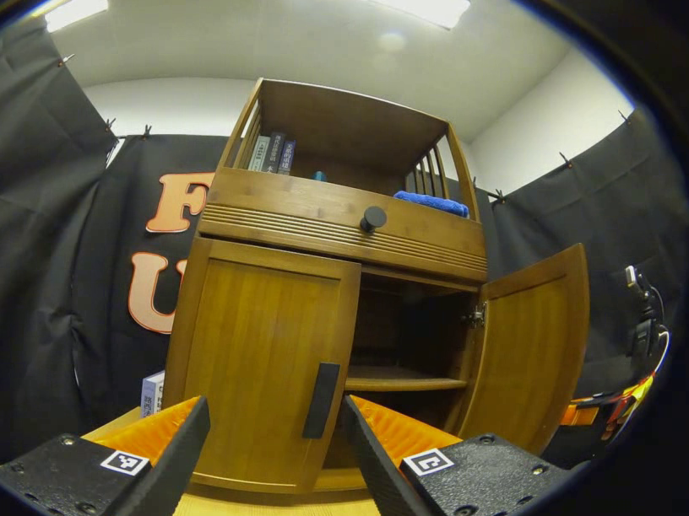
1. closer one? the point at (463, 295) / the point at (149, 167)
The point at (463, 295)
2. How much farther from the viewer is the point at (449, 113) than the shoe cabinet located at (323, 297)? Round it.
Approx. 146 centimetres
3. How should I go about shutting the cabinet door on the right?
Push it gently from its outer free edge and swing it round on its hinge towards the cabinet until it closes.
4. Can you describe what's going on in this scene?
A wooden cabinet stands in front of black curtains, with one of its lower doors swung open to show shelves inside. A few books and a folded blue cloth sit on its upper level, and large orange-edged letters hang on the curtain to the left. Two gripper fingers with orange pads and printed square markers reach in from the bottom of the view.
